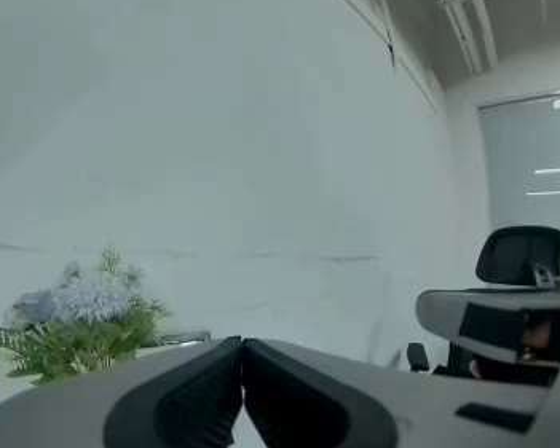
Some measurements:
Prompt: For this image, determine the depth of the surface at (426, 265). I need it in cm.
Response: 133.6 cm or so.

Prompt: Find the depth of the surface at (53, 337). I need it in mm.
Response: Approximately 157 mm.

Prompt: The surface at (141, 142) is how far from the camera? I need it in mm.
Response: The camera is 350 mm from the surface at (141, 142).

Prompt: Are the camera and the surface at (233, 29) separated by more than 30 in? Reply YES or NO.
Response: NO

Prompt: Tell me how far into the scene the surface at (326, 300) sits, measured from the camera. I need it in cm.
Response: Depth: 67.7 cm.

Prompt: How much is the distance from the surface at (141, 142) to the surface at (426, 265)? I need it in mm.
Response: That's roughly 1524 mm.

